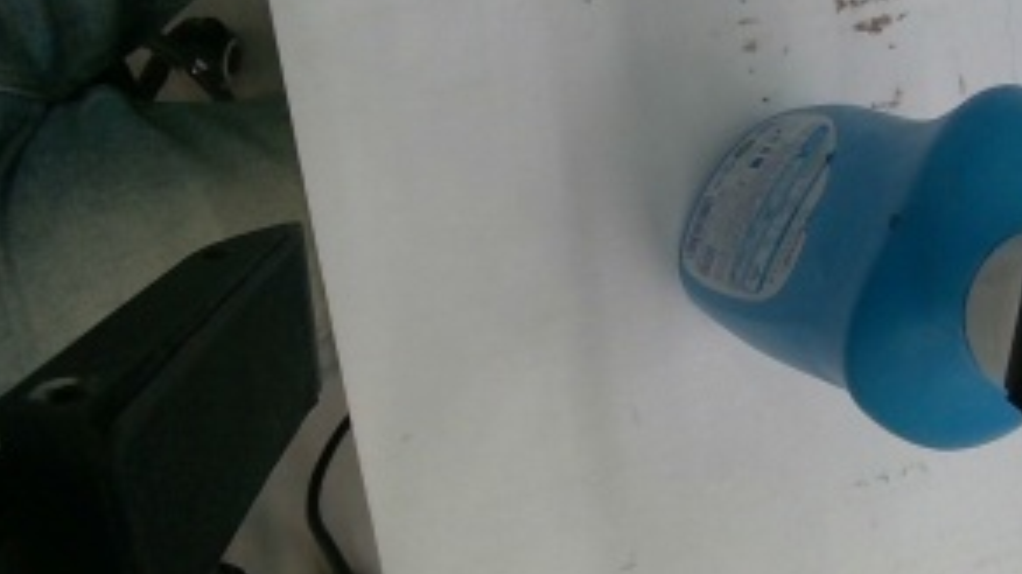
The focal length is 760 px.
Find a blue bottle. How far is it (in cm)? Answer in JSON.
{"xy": [887, 264], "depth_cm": 16.1}
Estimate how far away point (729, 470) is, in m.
0.324
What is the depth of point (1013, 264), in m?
0.129
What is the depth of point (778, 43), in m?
0.313
